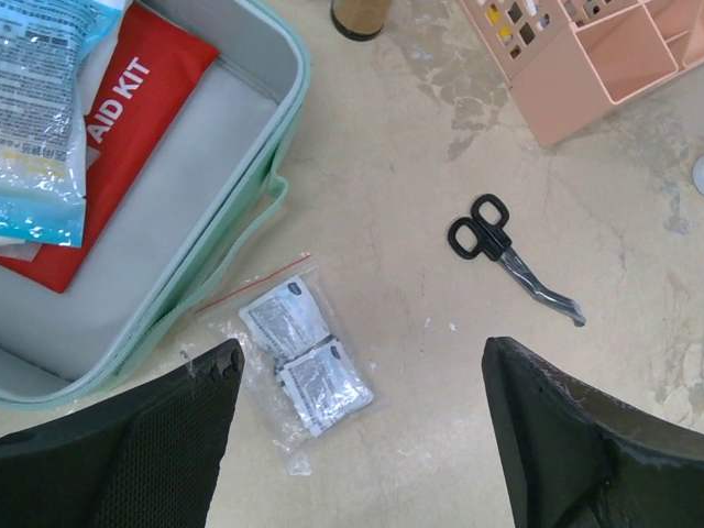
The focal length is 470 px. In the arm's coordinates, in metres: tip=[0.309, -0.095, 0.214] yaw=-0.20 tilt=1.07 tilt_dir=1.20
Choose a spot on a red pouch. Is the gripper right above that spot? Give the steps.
Red pouch: at (161, 61)
Going straight down, the gripper lands at: (303, 360)
Error right in the picture ≈ -0.104 m
Error up in the picture ≈ 0.191 m
Picture right, in the arm's axes = (cos(yaw), sin(yaw)) = (cos(-0.20), sin(-0.20)) = (0.980, -0.199)
Picture up, in the arm's axes = (-sin(yaw), cos(yaw)) = (0.199, 0.980)
Move = error right · picture right + error up · picture up = -0.104 · (0.980, -0.199) + 0.191 · (0.199, 0.980) = (-0.064, 0.208) m
Goal = tip + move = (0.309, -0.095) + (-0.064, 0.208) = (0.245, 0.113) m
Length of the move = √((-0.064)² + 0.208²) = 0.218 m
Lined up (within 0.02 m)? 0.218 ≥ 0.02, so no
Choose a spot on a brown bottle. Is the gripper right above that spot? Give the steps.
Brown bottle: at (359, 24)
Going straight down, the gripper lands at: (303, 360)
Error right in the picture ≈ 0.030 m
Error up in the picture ≈ 0.258 m
Picture right, in the arm's axes = (cos(yaw), sin(yaw)) = (cos(-0.20), sin(-0.20)) = (0.980, -0.199)
Picture up, in the arm's axes = (-sin(yaw), cos(yaw)) = (0.199, 0.980)
Move = error right · picture right + error up · picture up = 0.030 · (0.980, -0.199) + 0.258 · (0.199, 0.980) = (0.081, 0.247) m
Goal = tip + move = (0.309, -0.095) + (0.081, 0.247) = (0.390, 0.152) m
Length of the move = √(0.081² + 0.247²) = 0.260 m
Lined up (within 0.02 m)? 0.260 ≥ 0.02, so no
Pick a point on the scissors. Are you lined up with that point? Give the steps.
Scissors: at (494, 242)
Going straight down, the gripper lands at: (303, 360)
Error right in the picture ≈ 0.154 m
Error up in the picture ≈ 0.097 m
Picture right, in the arm's axes = (cos(yaw), sin(yaw)) = (cos(-0.20), sin(-0.20)) = (0.980, -0.199)
Picture up, in the arm's axes = (-sin(yaw), cos(yaw)) = (0.199, 0.980)
Move = error right · picture right + error up · picture up = 0.154 · (0.980, -0.199) + 0.097 · (0.199, 0.980) = (0.170, 0.064) m
Goal = tip + move = (0.309, -0.095) + (0.170, 0.064) = (0.479, -0.031) m
Length of the move = √(0.170² + 0.064²) = 0.182 m
Lined up (within 0.02 m)? 0.182 ≥ 0.02, so no
